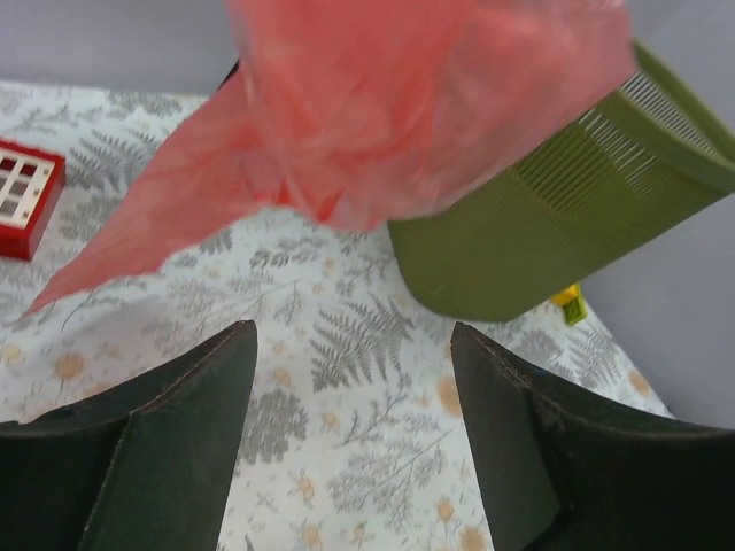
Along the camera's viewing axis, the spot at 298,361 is 0.423 meters out.
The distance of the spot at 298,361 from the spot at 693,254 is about 0.606 meters.
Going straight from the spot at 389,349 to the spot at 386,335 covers 0.016 meters.
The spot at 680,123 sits 0.487 meters from the camera.
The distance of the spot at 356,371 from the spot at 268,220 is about 0.195 meters.
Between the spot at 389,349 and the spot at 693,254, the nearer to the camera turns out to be the spot at 389,349.
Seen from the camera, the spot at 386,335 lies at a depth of 0.491 meters.
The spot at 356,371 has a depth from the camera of 0.447 meters.
